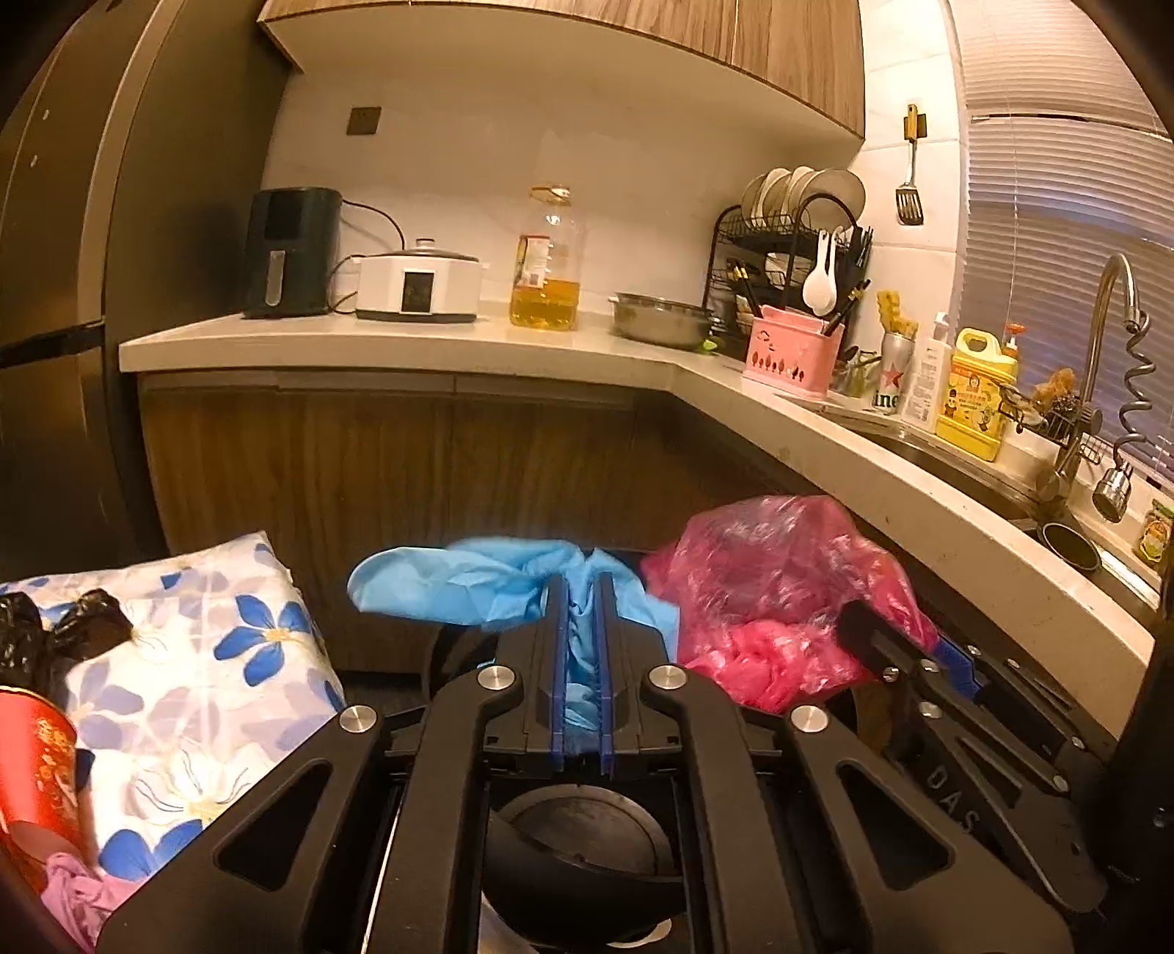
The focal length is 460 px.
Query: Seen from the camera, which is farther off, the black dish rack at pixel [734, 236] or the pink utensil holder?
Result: the black dish rack
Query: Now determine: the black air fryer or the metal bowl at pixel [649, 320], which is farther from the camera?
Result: the metal bowl
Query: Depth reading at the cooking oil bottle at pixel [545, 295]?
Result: 0.945 metres
